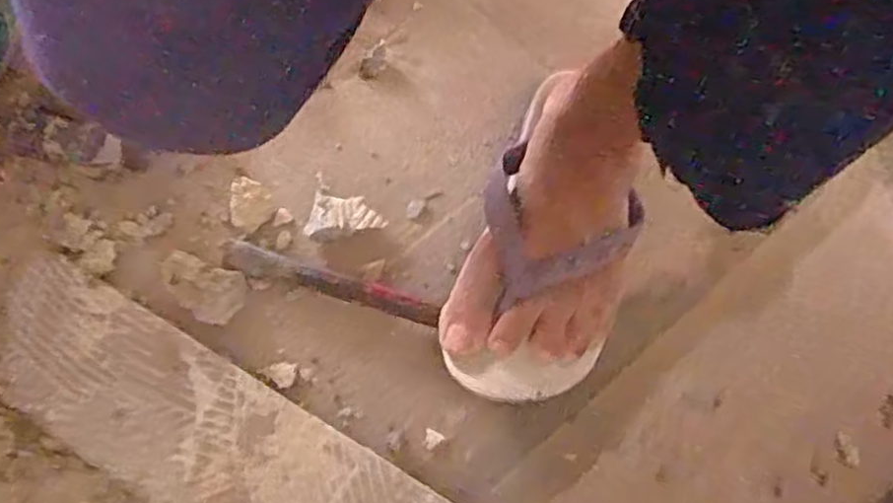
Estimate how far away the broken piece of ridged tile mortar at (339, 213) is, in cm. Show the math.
Opposite edges: (310, 211), (385, 226)
Actual span ≈ 5.5 cm
Span in pixels = √((385 − 310)² + (226 − 211)²) = 76 px
Focal length ≈ 720 px
Depth = focal length × actual span / span in pixels = 720 × 5.5 / 76 = 52.1 cm
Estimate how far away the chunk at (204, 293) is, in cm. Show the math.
Opposite edges: (160, 271), (244, 305)
Actual span ≈ 6.0 cm
Span in pixels = √((244 − 160)² + (305 − 271)²) = 91 px
Depth = focal length × actual span / span in pixels = 720 × 6.0 / 91 = 47.5 cm
